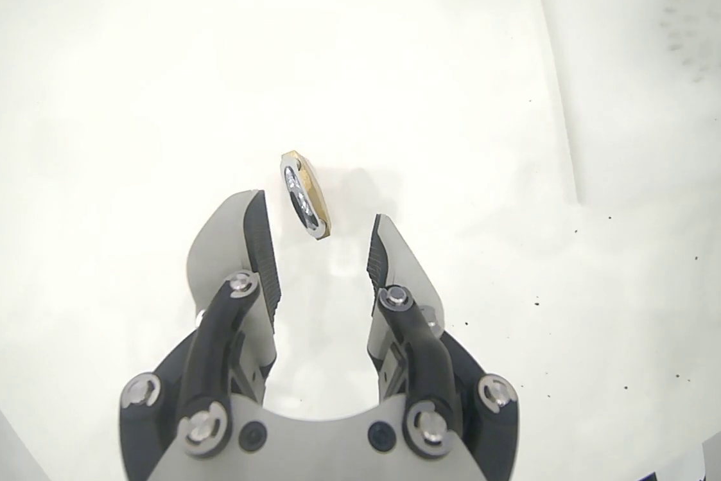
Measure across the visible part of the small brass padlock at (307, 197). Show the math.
True span ≈ 4.1 cm
Edge pixels: (289, 151), (323, 238)
Apparent span = √((323 − 289)² + (238 − 151)²) = 93 px
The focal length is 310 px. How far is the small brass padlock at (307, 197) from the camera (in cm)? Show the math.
Depth = focal length × true span ÷ apparent span = 310 × 4.1 ÷ 93 = 13.7 cm
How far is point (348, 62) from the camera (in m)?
0.171
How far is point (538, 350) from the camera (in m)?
0.191
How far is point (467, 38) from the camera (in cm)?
16.6
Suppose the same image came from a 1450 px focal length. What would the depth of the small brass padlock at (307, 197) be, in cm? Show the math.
Depth = focal length × true span ÷ apparent span = 1450 × 4.1 ÷ 93 = 63.9 cm
